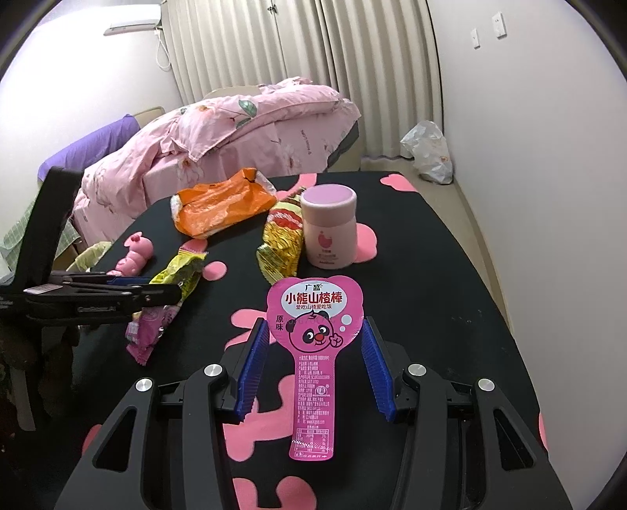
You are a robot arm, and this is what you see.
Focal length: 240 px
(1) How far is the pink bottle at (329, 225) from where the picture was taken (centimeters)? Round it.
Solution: Depth: 20 cm.
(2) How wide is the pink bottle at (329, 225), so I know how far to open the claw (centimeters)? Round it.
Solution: I'd put it at 5 cm.
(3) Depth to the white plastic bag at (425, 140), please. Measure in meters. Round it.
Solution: About 1.37 m.
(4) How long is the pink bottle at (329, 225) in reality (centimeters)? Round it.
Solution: I'd say 8 cm.
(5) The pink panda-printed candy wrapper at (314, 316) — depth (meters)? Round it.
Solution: Around 0.12 m.
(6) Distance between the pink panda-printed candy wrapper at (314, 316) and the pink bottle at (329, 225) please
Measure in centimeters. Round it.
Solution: roughly 10 cm
